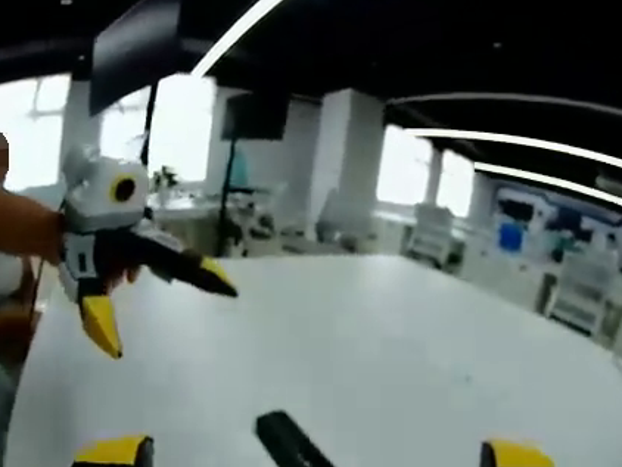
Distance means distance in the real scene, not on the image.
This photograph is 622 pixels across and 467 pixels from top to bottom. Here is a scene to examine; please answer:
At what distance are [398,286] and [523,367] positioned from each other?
1.399 ft

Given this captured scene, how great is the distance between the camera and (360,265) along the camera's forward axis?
0.999m

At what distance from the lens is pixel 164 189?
8.172 ft

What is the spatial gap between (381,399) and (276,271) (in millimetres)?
507

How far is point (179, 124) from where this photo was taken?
343.3 centimetres

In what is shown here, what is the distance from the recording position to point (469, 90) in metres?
3.371

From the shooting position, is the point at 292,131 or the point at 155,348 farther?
the point at 292,131

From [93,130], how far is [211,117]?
1501mm

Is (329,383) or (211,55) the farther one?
(211,55)

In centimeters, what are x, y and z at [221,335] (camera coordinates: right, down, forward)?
(-13.5, 15.0, 43.7)

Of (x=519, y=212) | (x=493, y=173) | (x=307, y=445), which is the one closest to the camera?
(x=307, y=445)

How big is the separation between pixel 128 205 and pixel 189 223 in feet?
6.504

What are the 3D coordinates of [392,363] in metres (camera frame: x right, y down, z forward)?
(0.123, 0.189, 0.422)

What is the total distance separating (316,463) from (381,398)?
0.484 ft

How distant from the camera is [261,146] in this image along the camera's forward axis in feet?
13.296

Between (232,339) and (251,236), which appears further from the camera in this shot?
(251,236)

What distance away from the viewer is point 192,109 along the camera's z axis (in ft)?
11.499

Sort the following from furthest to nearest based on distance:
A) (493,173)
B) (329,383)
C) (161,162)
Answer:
(493,173) > (161,162) > (329,383)

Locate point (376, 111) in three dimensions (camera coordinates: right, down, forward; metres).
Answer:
(0.887, -1.729, 4.045)

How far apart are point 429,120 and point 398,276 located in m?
4.403

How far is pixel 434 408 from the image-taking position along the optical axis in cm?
31.9

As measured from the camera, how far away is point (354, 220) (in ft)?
9.134

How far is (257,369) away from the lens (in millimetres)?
366
